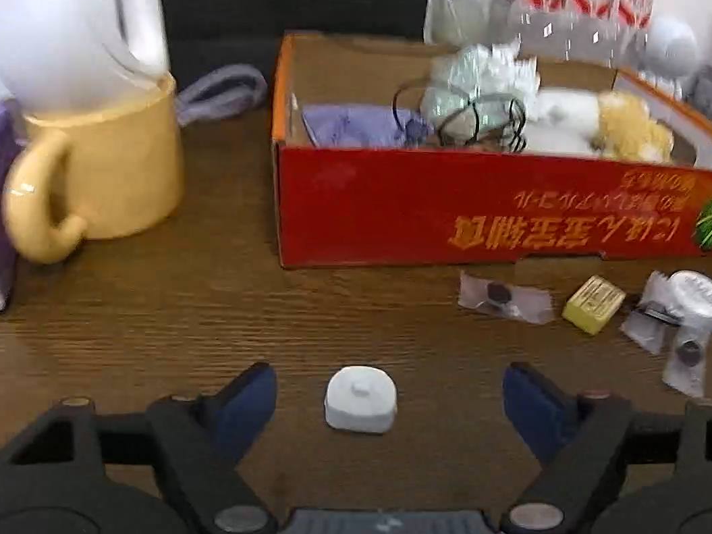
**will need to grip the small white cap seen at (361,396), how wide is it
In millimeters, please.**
27

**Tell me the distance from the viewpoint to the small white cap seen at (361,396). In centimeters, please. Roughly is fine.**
19

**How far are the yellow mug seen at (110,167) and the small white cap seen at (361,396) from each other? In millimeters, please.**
180

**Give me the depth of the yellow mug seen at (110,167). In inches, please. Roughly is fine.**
9

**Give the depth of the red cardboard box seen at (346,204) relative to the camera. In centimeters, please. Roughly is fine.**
24

